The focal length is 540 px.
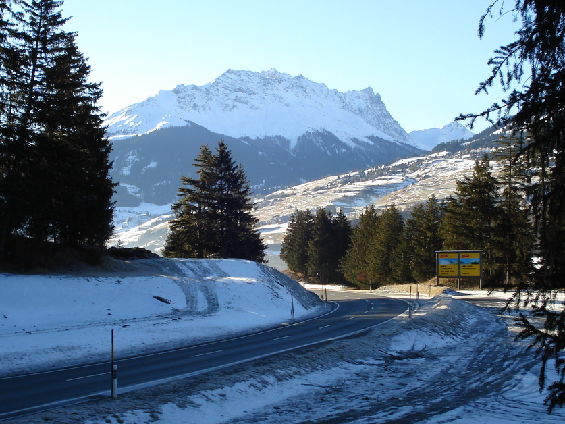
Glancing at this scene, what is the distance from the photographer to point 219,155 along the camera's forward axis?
58.9 meters

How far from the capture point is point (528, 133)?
513 centimetres

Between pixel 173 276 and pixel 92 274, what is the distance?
6.90 m

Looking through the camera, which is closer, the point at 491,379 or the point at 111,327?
the point at 491,379

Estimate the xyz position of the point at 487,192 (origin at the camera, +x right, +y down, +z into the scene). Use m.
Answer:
(20.58, -1.96, 54.77)

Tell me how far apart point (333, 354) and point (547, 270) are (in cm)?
1472

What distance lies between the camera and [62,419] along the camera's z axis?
1072 centimetres

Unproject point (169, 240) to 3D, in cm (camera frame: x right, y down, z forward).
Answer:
(-1325, 325, 6206)

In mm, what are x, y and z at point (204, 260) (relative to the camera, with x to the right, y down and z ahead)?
(-6906, 4262, 47344)

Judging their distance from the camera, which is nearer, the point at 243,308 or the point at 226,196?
the point at 243,308

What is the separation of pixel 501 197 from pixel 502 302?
18163 mm

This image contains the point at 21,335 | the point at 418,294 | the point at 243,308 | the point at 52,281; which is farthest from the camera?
the point at 418,294

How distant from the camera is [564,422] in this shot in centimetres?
1113

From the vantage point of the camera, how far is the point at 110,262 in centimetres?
3925

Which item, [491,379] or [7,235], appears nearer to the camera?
[491,379]

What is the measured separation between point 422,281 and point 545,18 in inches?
2519

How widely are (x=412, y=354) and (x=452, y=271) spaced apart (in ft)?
117

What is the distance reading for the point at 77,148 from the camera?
36.3 m

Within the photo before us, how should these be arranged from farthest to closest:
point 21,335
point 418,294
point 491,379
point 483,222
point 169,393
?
1. point 483,222
2. point 418,294
3. point 21,335
4. point 491,379
5. point 169,393

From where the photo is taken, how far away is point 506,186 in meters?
53.8

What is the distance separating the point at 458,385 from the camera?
1509cm

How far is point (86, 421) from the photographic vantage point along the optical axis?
35.5 feet

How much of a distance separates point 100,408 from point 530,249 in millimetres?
9525
